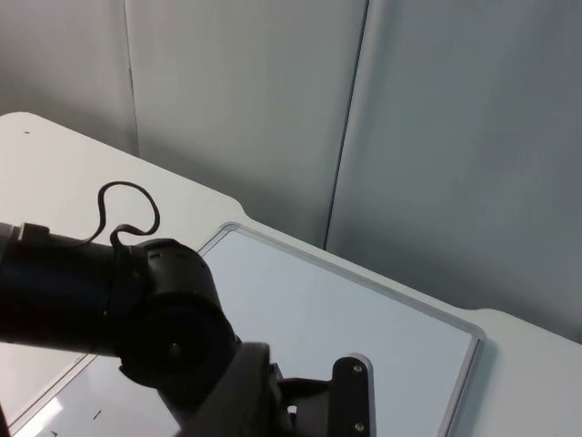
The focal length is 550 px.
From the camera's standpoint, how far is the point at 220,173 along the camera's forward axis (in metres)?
0.922

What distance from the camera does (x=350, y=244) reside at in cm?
85.1

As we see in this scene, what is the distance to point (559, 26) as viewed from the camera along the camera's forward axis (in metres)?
0.552

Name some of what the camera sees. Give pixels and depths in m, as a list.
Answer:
- grey partition wall (246, 109): 0.821 m

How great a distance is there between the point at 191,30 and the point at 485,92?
42.0 cm

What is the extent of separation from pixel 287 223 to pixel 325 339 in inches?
11.12

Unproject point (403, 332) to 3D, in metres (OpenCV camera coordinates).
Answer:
(0.139, 0.121, 0.681)

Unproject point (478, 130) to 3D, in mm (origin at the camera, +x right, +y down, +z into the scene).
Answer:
(220, -121, 652)

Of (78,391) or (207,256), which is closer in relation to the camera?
(78,391)

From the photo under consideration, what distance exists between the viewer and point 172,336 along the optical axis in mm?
264

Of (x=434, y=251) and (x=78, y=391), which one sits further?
(x=434, y=251)

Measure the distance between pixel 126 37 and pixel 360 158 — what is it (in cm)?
42.1

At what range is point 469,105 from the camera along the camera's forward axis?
64.1 centimetres

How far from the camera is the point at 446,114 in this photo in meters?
0.662

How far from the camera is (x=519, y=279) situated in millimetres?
730

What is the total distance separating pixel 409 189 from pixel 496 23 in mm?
234

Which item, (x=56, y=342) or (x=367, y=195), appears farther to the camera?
(x=367, y=195)

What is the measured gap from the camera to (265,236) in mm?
800
